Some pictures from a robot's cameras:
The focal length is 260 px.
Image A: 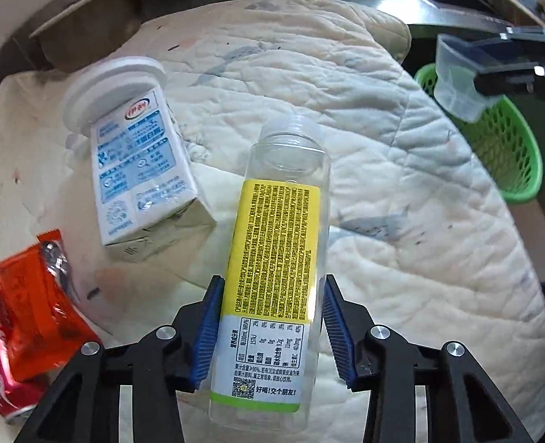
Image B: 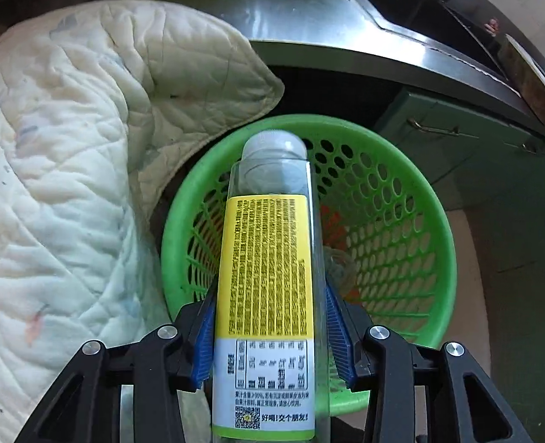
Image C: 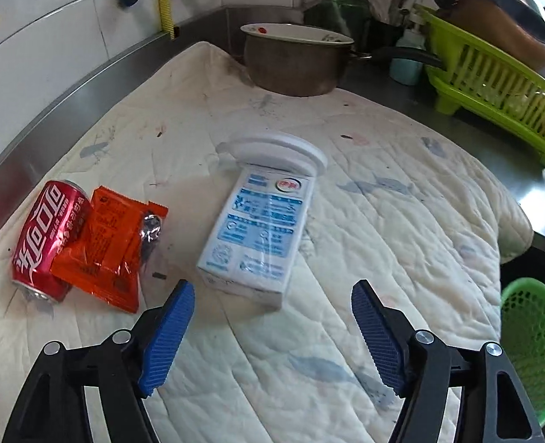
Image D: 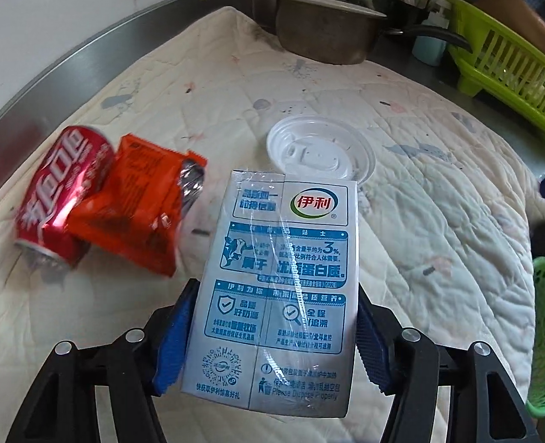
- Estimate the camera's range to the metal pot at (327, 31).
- 30.0 cm
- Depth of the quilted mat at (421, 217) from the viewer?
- 20.5 cm
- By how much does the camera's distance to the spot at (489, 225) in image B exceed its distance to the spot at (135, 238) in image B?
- 78.2 cm
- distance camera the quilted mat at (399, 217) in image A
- 16.6 cm
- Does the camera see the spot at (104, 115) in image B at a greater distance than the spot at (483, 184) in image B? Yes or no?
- no
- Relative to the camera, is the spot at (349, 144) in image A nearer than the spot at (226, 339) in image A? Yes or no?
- no
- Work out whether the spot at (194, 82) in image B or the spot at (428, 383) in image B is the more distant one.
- the spot at (194, 82) in image B
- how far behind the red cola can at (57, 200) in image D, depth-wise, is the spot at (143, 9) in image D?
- 8.8 cm
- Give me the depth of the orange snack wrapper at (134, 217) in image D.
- 15.6 cm
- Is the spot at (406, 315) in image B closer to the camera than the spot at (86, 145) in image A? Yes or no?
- no
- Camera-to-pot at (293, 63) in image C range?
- 33.3 cm
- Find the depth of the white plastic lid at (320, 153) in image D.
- 24.0 cm
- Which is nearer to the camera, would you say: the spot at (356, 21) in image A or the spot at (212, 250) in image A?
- the spot at (212, 250) in image A
